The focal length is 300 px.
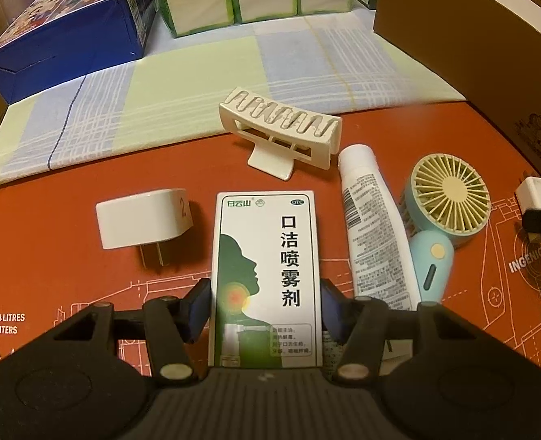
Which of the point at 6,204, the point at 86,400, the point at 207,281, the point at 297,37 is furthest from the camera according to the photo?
the point at 297,37

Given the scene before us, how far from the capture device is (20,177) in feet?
0.746

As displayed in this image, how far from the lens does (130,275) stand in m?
0.187

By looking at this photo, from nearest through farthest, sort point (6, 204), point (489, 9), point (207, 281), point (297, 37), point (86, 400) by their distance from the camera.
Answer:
point (86, 400)
point (207, 281)
point (489, 9)
point (6, 204)
point (297, 37)

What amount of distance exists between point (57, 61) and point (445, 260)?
1.411 feet

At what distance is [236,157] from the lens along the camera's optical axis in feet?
0.753

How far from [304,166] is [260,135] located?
4.1 centimetres

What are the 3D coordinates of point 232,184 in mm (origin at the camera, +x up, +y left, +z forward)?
(26, 28, 218)

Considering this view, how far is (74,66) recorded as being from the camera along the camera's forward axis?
0.910 ft

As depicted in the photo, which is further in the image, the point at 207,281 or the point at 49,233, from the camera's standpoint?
the point at 49,233

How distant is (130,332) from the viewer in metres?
0.091

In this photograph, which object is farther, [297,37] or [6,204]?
[297,37]

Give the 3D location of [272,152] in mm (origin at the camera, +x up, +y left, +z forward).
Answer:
(49, -2, 216)

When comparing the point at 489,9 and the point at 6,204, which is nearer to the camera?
the point at 489,9

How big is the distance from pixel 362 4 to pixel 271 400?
47.8 centimetres

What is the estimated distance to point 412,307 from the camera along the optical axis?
0.455 feet

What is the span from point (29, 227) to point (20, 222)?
16 mm

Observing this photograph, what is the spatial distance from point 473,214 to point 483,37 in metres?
0.180

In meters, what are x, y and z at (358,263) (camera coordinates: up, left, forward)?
(-0.025, -0.051, 0.168)

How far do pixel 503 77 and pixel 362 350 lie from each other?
11.21 inches

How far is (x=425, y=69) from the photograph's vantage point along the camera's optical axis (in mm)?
275

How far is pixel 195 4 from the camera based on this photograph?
0.924 ft

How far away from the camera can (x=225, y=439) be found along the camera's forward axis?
0.043m
